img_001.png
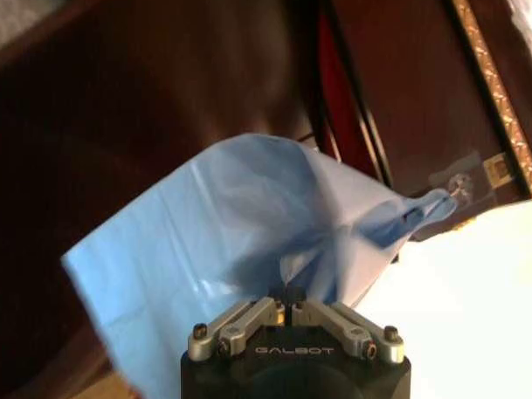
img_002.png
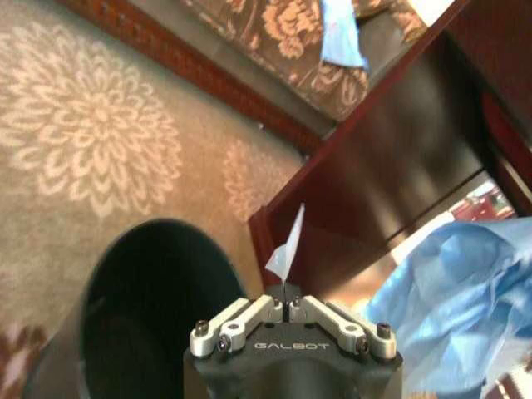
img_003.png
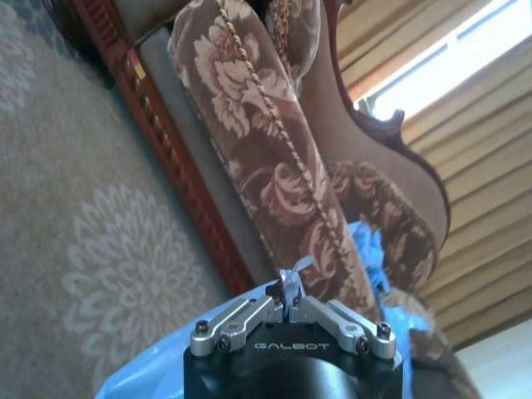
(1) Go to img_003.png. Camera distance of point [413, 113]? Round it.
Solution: I'd say 2.17 m.
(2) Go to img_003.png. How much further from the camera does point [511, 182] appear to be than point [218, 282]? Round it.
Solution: 1.35 m farther.
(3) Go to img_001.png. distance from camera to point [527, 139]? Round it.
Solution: It's 0.32 m away.
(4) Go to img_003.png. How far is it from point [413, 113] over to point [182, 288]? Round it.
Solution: roughly 2.10 m
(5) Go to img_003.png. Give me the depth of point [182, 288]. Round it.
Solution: Close to 0.78 m.
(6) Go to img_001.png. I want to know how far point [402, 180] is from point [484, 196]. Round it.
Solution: About 0.09 m.
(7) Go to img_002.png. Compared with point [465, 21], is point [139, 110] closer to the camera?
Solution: No.
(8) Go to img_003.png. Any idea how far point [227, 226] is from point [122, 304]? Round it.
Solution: Close to 0.31 m.
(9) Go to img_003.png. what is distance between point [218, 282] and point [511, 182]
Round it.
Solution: About 2.65 m apart.
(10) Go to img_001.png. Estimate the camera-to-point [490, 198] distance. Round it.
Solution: Roughly 0.33 m from the viewpoint.
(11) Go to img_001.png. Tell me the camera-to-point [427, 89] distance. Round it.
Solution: 0.35 m, roughly.
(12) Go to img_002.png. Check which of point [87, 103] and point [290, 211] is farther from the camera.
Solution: I'd go with point [290, 211].
